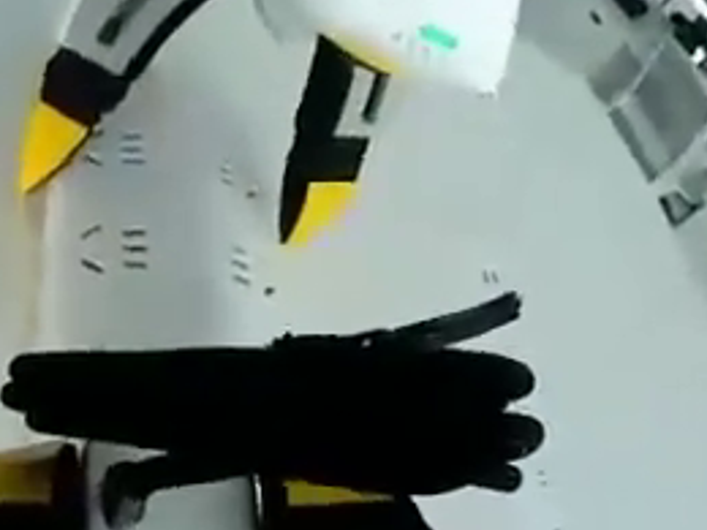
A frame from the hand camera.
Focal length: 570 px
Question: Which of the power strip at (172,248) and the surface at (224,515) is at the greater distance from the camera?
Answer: power strip at (172,248)

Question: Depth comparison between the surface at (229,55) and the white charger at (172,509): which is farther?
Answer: surface at (229,55)

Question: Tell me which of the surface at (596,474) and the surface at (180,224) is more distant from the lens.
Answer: surface at (596,474)

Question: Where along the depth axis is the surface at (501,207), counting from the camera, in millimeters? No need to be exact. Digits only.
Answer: 440

